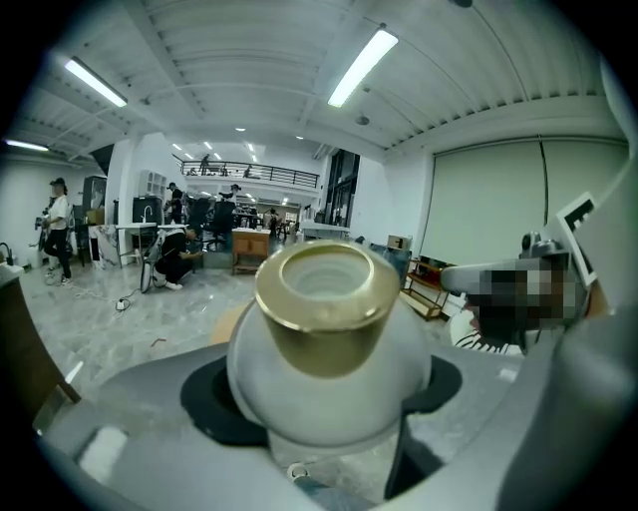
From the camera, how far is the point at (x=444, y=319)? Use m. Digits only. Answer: 1.57
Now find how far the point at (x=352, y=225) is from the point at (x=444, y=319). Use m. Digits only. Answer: 2.96
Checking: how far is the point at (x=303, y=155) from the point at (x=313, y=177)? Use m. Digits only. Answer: 1.14
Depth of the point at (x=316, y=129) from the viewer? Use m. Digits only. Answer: 2.14
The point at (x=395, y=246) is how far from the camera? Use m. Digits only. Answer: 2.44
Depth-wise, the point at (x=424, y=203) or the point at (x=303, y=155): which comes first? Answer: point at (x=424, y=203)
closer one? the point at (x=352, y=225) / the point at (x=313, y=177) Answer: point at (x=352, y=225)
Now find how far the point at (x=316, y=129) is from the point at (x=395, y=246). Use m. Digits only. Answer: 2.46
